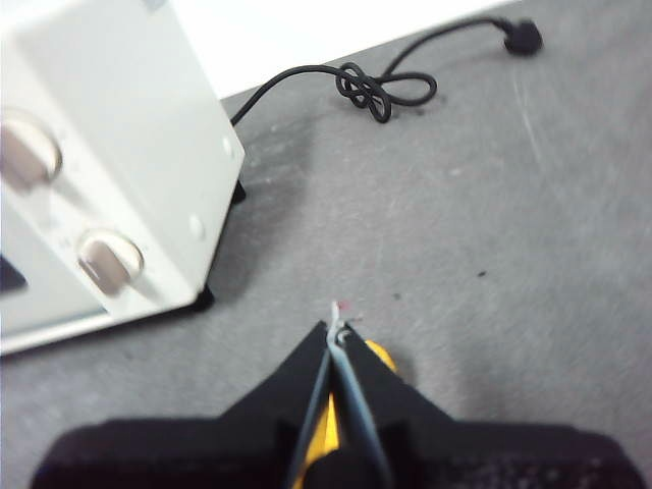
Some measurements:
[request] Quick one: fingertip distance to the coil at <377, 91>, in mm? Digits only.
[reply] 402
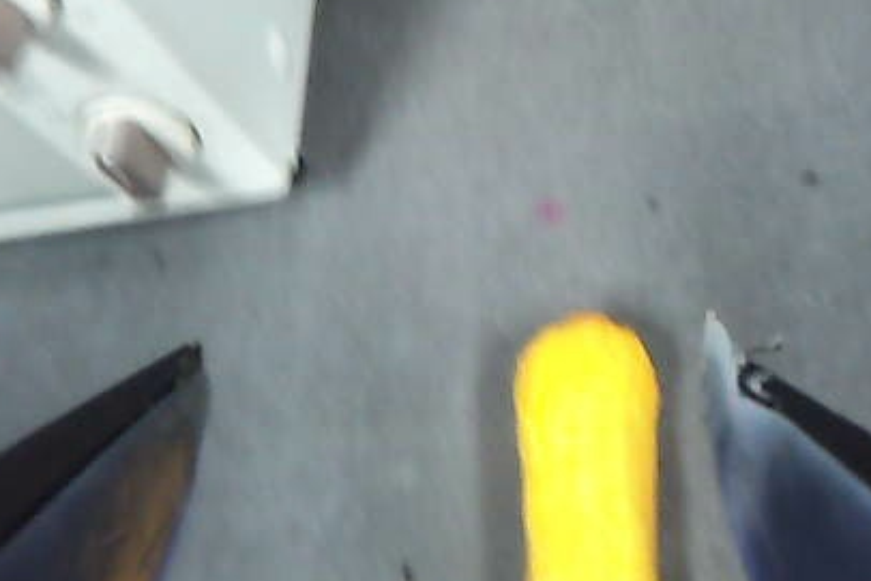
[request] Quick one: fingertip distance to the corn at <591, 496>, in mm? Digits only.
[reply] 163
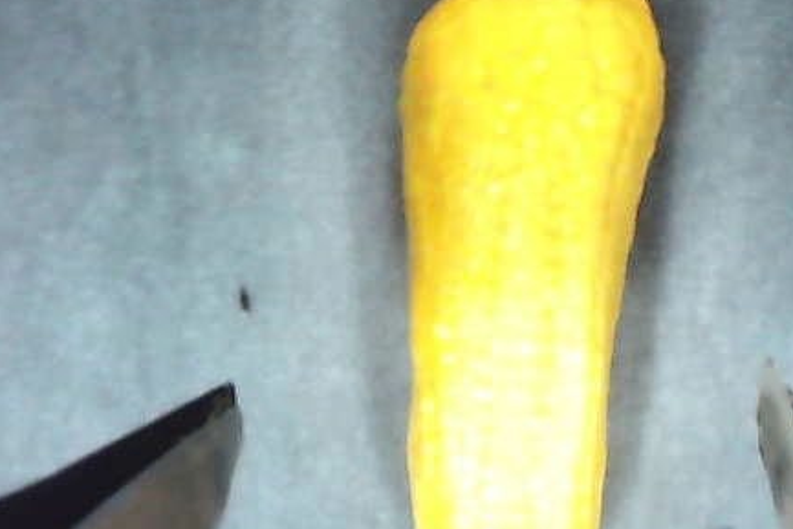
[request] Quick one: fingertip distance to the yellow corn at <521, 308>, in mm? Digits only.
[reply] 26
